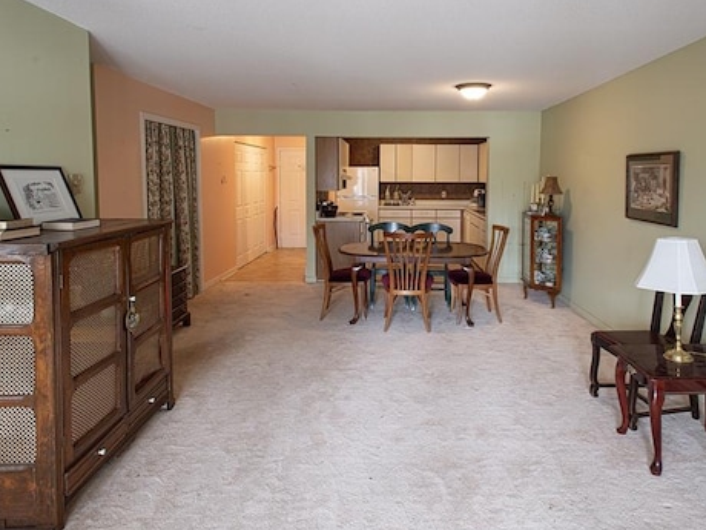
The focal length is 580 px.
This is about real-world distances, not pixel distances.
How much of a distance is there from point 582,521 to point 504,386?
1.55m

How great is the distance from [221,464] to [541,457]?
5.23 ft

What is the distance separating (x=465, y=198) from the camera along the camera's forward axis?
964 cm

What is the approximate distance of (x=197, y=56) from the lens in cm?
426

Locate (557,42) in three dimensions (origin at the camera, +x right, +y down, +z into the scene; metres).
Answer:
(1.33, -1.44, 3.61)

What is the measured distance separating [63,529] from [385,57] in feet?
11.1

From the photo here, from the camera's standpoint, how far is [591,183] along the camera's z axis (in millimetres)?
5523

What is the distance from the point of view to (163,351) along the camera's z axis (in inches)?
138

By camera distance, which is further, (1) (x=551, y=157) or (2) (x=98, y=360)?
(1) (x=551, y=157)

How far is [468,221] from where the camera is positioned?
29.0 feet

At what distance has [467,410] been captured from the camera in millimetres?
3468

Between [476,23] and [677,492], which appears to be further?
[476,23]

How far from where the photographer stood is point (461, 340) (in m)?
4.98

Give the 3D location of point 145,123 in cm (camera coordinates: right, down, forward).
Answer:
(-194, -133, 551)

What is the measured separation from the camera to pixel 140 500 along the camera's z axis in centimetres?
261

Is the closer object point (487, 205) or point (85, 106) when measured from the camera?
point (85, 106)

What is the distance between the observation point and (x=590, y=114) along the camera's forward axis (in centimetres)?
550

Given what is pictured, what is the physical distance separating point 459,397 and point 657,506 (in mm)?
1436

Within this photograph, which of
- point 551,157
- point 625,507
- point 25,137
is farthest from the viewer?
point 551,157

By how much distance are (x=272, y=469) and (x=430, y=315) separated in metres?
3.28

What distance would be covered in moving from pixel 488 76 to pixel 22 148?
3.49m

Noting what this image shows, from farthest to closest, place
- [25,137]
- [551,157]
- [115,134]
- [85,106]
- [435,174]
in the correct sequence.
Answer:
[435,174], [551,157], [115,134], [85,106], [25,137]

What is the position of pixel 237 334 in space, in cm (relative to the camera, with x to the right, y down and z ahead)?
(-103, 62, 527)
